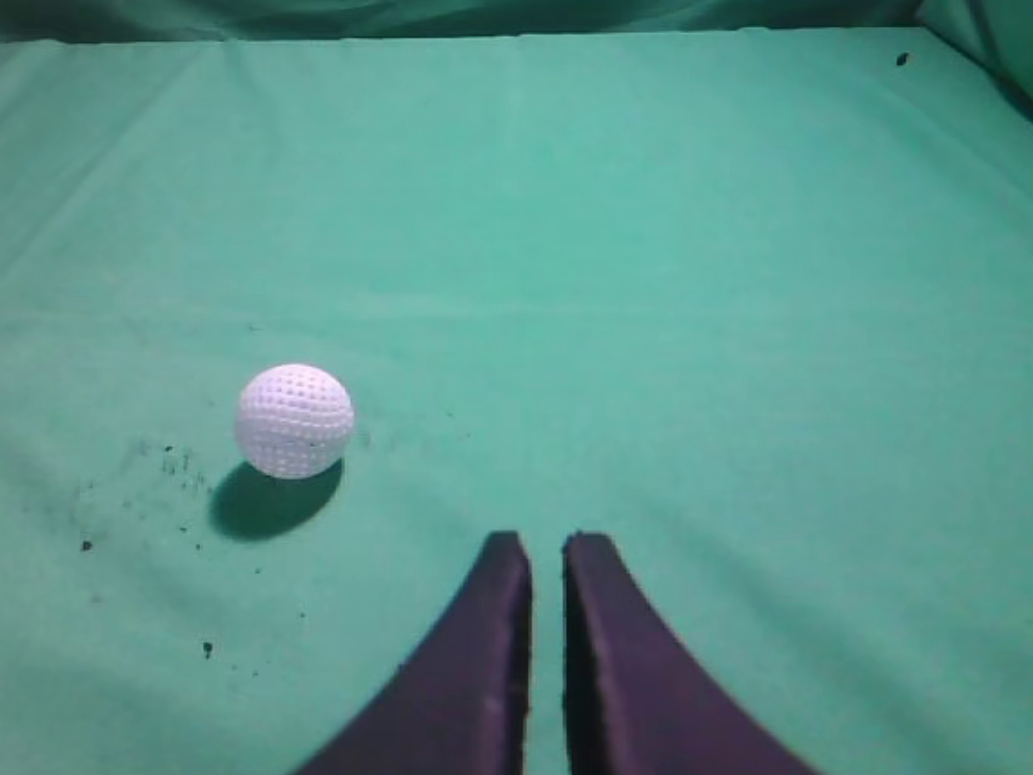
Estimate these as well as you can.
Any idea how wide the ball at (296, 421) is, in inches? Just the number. 1.5
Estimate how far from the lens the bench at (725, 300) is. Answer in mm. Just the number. 391
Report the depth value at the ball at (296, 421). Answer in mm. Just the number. 293
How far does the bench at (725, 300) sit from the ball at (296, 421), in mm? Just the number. 193
